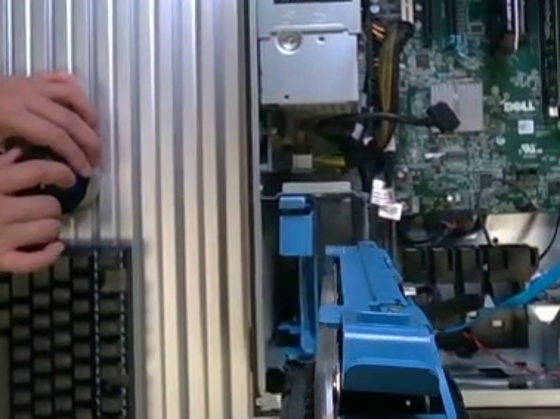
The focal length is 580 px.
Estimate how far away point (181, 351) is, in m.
0.547
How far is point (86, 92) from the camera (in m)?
0.555
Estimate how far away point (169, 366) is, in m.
0.548
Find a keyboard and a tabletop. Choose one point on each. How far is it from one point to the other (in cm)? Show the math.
Keyboard: pixel (62, 363), depth ≈ 51.4 cm
Tabletop: pixel (160, 98), depth ≈ 55.3 cm
Offset in the image plane ≈ 25.3 cm
Depth offset = 55.3 - 51.4 = 3.9 cm
Straight-line distance = sqrt(offset in the image plane^2 + depth offset^2) = sqrt(25.3^2 + 3.9^2) = 25.6 cm
